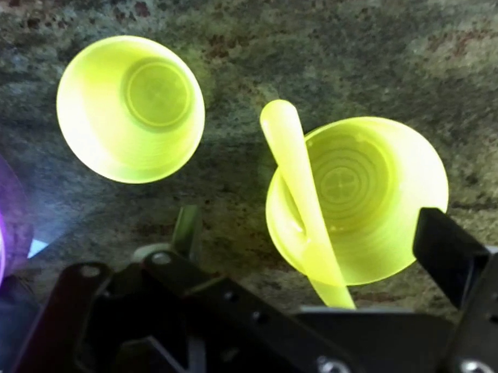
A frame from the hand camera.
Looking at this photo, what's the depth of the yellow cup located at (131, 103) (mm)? 288
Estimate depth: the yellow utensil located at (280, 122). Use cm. 23.6
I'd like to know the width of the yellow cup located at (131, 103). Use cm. 7.6
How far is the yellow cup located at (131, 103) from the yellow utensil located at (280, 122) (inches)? 4.6
